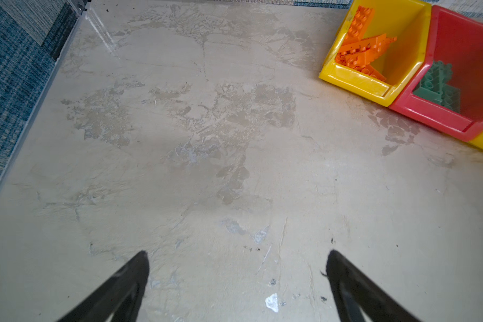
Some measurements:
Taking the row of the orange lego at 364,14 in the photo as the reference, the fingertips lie below it.
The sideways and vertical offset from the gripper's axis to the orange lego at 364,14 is 23 centimeters to the right and 15 centimeters up.
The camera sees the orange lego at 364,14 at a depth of 32 centimeters.
